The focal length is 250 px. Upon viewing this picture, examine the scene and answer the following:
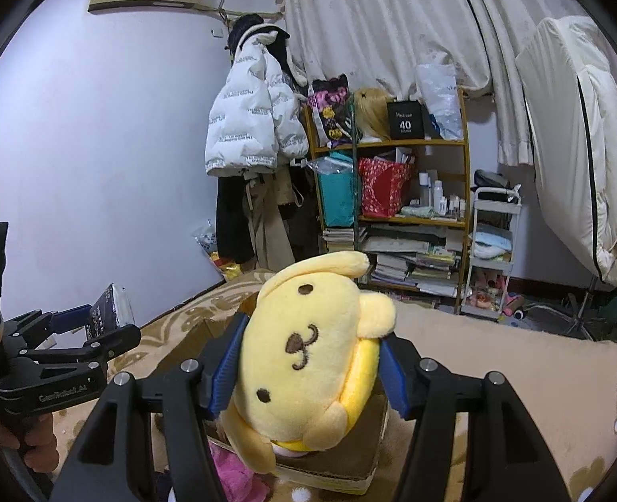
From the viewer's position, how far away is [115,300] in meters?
0.15

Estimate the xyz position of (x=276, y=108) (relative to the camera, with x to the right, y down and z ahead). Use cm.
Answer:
(-13.4, -59.9, 90.9)

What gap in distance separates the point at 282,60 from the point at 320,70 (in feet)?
0.69

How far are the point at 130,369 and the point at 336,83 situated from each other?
1.20 metres

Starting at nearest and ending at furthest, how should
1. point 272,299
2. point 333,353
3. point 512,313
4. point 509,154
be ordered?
1. point 333,353
2. point 272,299
3. point 509,154
4. point 512,313

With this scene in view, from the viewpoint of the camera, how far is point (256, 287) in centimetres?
62.7

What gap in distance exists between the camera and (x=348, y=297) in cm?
9.6

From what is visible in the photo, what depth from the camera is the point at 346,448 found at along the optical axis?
0.683 ft

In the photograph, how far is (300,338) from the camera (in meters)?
0.09

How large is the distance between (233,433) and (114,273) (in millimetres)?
1266

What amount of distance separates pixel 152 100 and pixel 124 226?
2.211ft

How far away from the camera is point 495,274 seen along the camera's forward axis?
0.93 m

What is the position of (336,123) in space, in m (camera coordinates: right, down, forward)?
(0.124, -0.558, 0.972)

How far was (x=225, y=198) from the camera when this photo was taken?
111.8 centimetres

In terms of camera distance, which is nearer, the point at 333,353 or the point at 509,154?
the point at 333,353

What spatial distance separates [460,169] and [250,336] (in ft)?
3.96

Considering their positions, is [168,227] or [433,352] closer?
[433,352]

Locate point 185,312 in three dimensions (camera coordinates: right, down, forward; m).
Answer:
(-0.303, 0.150, 0.538)

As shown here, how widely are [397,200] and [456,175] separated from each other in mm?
343

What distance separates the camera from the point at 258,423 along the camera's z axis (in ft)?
0.26

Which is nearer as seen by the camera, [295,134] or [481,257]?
[481,257]

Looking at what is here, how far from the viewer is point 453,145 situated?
29.45 inches

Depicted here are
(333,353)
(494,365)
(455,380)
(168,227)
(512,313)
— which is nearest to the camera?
(455,380)
